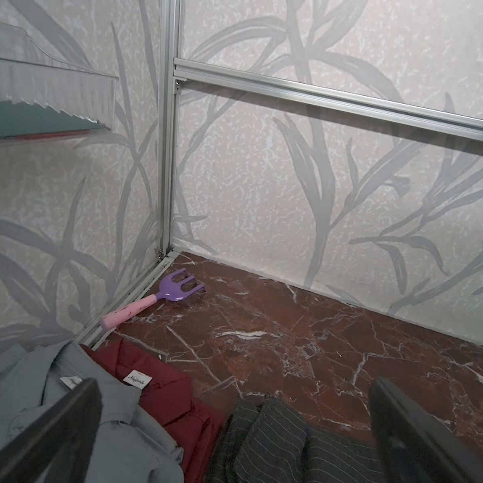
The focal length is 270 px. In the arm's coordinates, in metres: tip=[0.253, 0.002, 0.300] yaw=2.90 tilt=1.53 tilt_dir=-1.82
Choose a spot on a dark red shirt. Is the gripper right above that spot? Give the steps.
Dark red shirt: pixel (168, 401)
Spot straight below the gripper: below the image
Offset right in the image ≈ -0.038 m
Offset up in the image ≈ 0.164 m
Image right, in the arm's axes = (cos(yaw), sin(yaw)) = (cos(2.90), sin(2.90)) = (-0.971, 0.239)
Image up, in the arm's axes = (-sin(yaw), cos(yaw)) = (-0.239, -0.971)
Move = offset right × image right + offset up × image up = -0.038 × (-0.971, 0.239) + 0.164 × (-0.239, -0.971) = (-0.002, -0.168) m
New position = tip + move = (0.253, 0.002) + (-0.002, -0.168) = (0.251, -0.166) m
Length of the move = √((-0.002)² + (-0.168)²) = 0.168 m
Lined up (within 0.02 m)? 0.168 ≥ 0.02, so no
